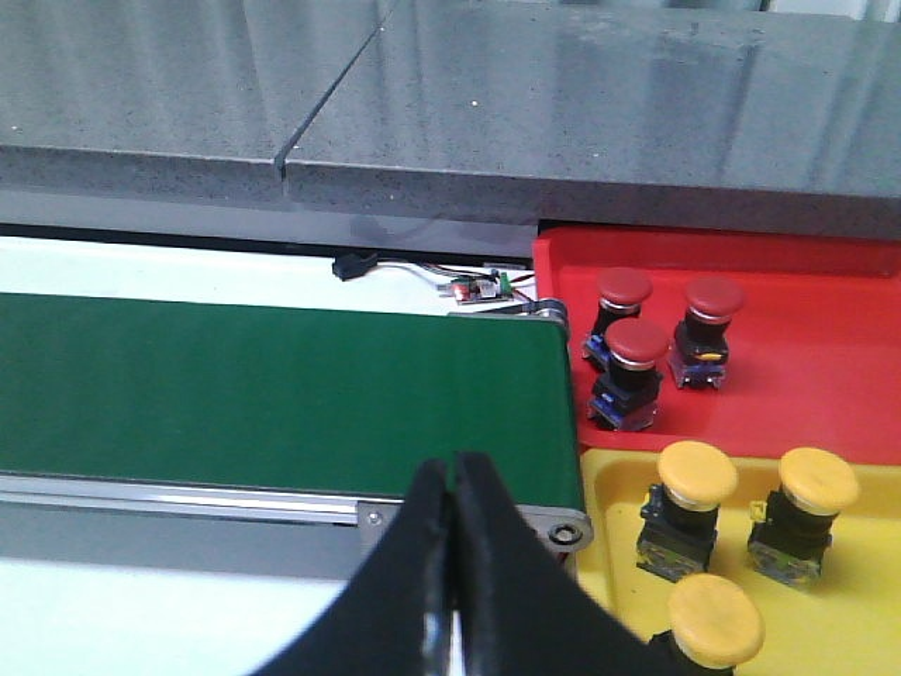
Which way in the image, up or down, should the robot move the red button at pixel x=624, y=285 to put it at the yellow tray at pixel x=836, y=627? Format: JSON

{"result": "down"}

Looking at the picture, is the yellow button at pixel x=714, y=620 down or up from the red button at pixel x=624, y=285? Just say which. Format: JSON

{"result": "down"}

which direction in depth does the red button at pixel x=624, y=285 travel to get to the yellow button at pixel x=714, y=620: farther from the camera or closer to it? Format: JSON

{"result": "closer"}

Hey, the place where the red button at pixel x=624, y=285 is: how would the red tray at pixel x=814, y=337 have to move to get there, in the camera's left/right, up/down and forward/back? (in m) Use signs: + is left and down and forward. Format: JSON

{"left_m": 0.163, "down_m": -0.036, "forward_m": -0.072}

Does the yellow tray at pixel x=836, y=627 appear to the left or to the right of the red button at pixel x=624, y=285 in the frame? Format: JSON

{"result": "right"}

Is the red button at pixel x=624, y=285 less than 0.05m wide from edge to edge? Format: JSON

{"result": true}

